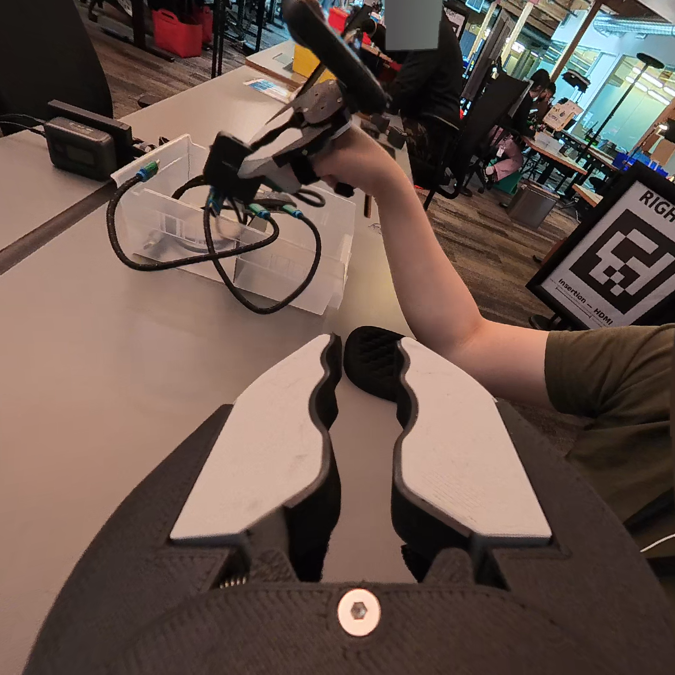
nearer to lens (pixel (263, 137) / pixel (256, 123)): Pixel (263, 137)
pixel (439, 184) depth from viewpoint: 85.0 inches
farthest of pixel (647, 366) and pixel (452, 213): Pixel (452, 213)
